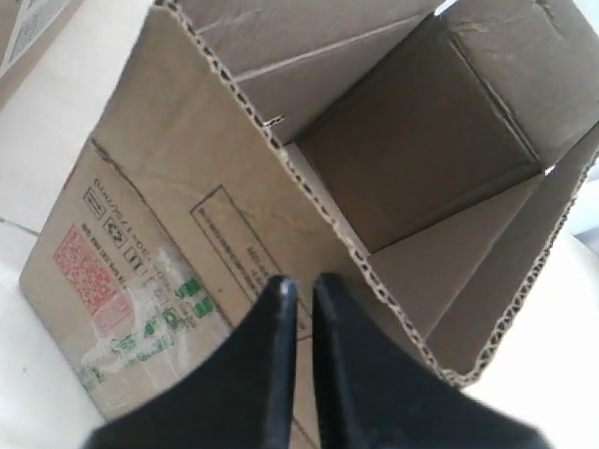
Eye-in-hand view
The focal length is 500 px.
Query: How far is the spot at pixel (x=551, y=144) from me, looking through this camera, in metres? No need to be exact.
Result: 0.34
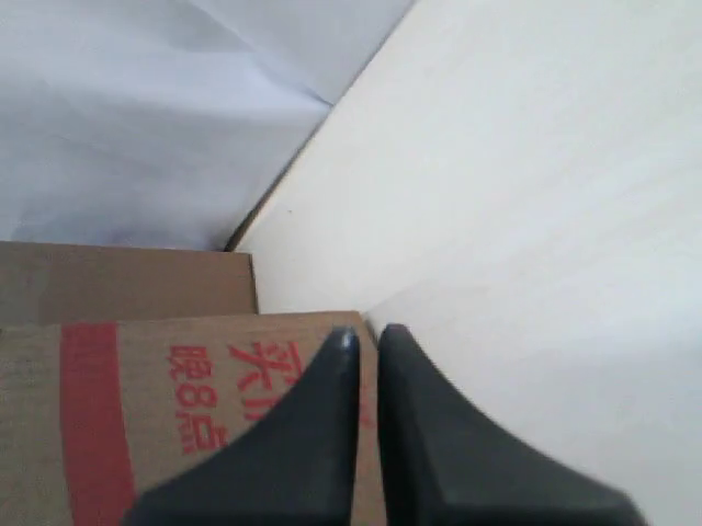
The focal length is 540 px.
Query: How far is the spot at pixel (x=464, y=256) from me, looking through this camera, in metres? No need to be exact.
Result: 0.26
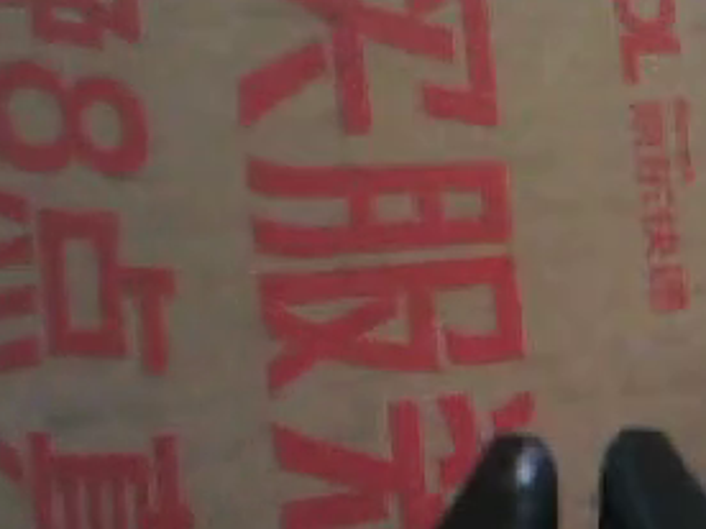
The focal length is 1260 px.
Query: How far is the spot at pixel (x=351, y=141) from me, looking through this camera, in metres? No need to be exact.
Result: 0.15
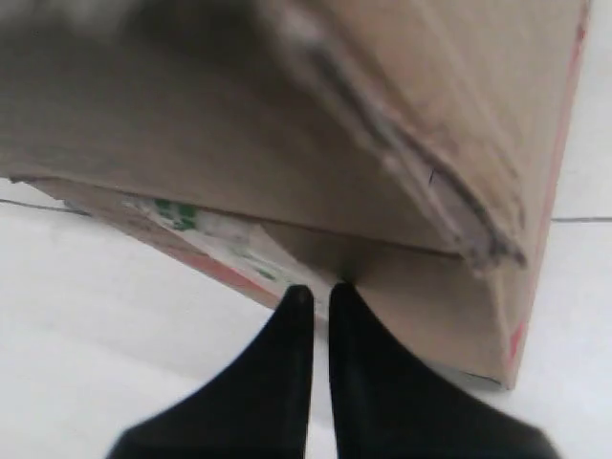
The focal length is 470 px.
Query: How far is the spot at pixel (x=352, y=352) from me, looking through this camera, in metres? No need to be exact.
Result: 0.08
